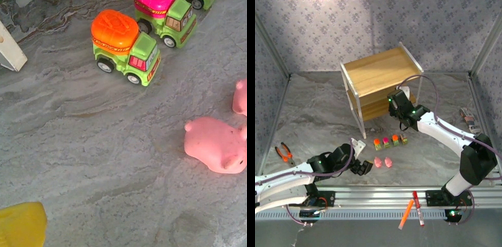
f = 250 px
Input: Need depth of the table seen at (46, 176) from the camera. Answer in mm.
Output: From the viewpoint of this photo, the table seen at (46, 176) is 171 millimeters away.
Input: Can you tell how far the spot at (178, 15) is from the camera, in mm?
Output: The spot at (178, 15) appears at a camera distance of 176 millimeters.
Input: The spot at (8, 218) — depth, in mm?
Output: Looking through the camera, the spot at (8, 218) is about 82 millimeters away.
Input: Looking at this photo, what's the depth of the spot at (98, 114), in mm?
Output: In camera coordinates, the spot at (98, 114) has a depth of 184 millimeters.
Input: Report the point-to-point distance between the table seen at (46, 176) and the spot at (158, 151). Answer in mm.
Output: Taking depth into account, the table seen at (46, 176) and the spot at (158, 151) are 75 millimeters apart.
Input: Range to the spot at (199, 175), in mm?
Output: The spot at (199, 175) is at a depth of 171 millimeters.
